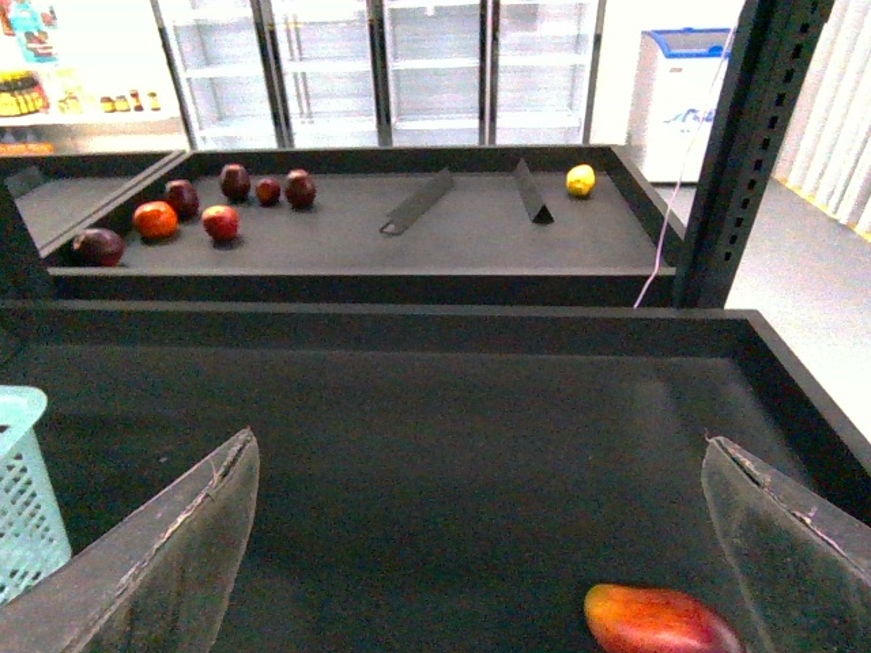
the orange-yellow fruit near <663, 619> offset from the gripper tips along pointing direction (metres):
0.181
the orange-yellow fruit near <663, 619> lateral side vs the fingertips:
right
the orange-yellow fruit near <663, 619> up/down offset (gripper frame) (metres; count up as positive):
-0.343
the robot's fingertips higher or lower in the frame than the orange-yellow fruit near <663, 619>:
higher
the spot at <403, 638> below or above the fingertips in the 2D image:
below
